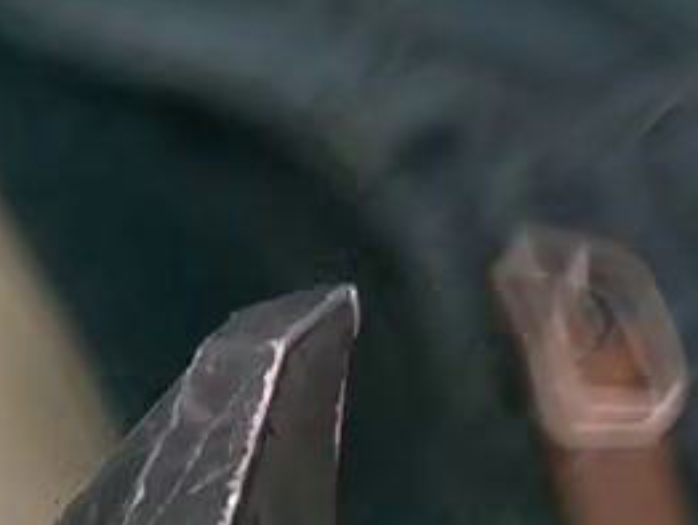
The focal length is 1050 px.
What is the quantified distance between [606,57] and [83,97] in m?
0.134

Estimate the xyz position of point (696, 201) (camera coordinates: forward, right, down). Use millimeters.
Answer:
(253, 86, -15)

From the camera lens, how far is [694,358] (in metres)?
0.228

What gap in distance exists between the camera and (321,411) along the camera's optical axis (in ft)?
0.285

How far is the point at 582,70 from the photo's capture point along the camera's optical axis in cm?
27.5

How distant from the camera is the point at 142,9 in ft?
0.830

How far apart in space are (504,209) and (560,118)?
37 mm

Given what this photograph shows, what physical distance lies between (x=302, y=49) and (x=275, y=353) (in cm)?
18.8

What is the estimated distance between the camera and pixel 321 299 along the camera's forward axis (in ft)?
0.301

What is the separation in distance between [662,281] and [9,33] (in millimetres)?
157

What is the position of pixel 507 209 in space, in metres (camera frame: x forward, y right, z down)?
(0.244, 0.037, -0.012)

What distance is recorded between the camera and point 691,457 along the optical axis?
0.710 feet

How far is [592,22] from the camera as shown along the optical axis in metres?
0.285

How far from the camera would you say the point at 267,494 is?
0.072 metres

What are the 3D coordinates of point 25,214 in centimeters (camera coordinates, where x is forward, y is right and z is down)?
(22.9, -6.6, -1.0)

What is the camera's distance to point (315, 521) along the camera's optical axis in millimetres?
82

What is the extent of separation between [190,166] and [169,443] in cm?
16.6
